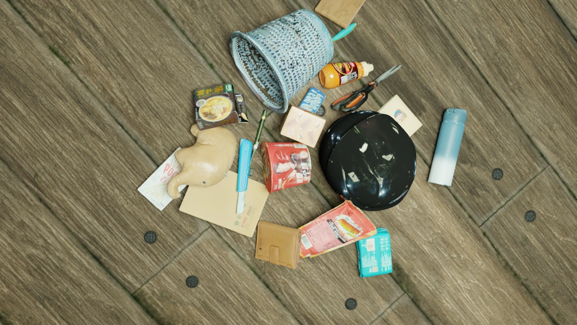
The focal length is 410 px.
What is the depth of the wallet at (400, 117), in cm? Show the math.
Edges: (386, 102), (416, 131)
Actual span across the view ≈ 11.7 cm
Span in the image = √((416 − 386)² + (131 − 102)²) = 42 px
Distance = focal length × actual span ÷ span in the image = 410 × 11.7 ÷ 42 = 114.2 cm
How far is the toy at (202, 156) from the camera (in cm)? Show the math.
Edges: (218, 127), (174, 198)
Actual span across the view ≈ 21.2 cm
Span in the image = √((218 − 174)² + (198 − 127)²) = 84 px
Distance = focal length × actual span ÷ span in the image = 410 × 21.2 ÷ 84 = 103.5 cm
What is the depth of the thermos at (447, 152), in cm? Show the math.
Edges: (456, 108), (438, 184)
Actual span across the view ≈ 21.9 cm
Span in the image = √((456 − 438)² + (184 − 108)²) = 78 px
Distance = focal length × actual span ÷ span in the image = 410 × 21.9 ÷ 78 = 115.1 cm
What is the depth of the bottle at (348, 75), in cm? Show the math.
Edges: (320, 83), (372, 64)
Actual span across the view ≈ 14.9 cm
Span in the image = √((372 − 320)² + (83 − 64)²) = 55 px
Distance = focal length × actual span ÷ span in the image = 410 × 14.9 ÷ 55 = 111.1 cm
